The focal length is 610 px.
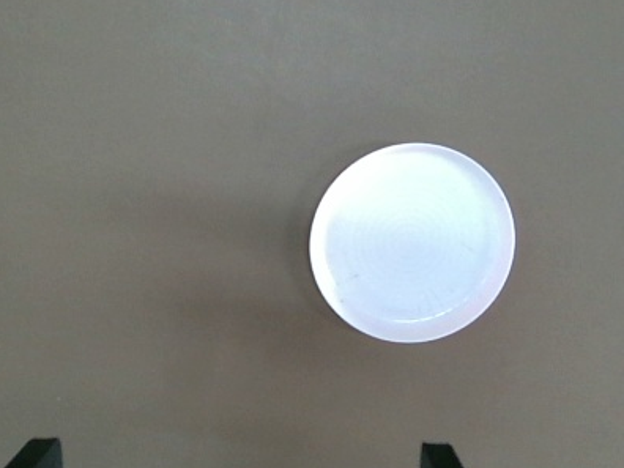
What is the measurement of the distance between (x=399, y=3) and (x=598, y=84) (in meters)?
0.191

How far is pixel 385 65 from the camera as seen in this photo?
54.1 centimetres

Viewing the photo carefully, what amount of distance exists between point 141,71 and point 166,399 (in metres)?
0.316

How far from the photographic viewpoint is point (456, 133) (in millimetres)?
554

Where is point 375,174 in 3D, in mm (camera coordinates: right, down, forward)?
(57, -54, 553)

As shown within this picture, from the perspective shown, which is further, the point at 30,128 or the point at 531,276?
the point at 531,276

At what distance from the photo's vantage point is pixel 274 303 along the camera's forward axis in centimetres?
58.3

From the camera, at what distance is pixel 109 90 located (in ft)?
1.765

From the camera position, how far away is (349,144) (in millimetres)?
554

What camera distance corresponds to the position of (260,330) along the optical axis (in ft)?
1.928

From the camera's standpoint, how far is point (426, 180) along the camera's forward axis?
1.820ft

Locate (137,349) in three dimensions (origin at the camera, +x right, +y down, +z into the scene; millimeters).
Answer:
(-170, 112, 588)

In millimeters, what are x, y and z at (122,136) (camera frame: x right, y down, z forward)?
(-173, -89, 547)

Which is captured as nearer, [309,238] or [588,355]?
[309,238]

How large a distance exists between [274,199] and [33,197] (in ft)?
0.736

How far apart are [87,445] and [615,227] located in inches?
21.92

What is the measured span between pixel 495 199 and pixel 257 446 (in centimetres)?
33.5

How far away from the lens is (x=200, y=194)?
559mm

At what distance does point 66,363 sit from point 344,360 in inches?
10.73

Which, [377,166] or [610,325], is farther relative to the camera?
[610,325]

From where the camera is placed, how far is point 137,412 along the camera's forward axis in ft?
1.975
